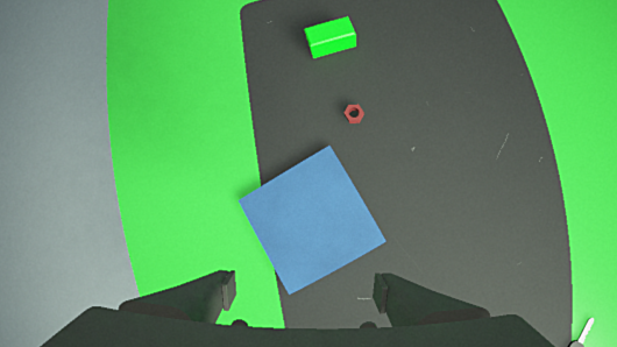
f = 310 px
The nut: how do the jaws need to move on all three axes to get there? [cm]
3.7 to the right, 8.9 up and 11.5 forward

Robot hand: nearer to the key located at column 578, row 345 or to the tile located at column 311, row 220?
tile

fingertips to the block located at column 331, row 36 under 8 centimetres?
no

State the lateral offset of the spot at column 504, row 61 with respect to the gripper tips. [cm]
17.3 to the right

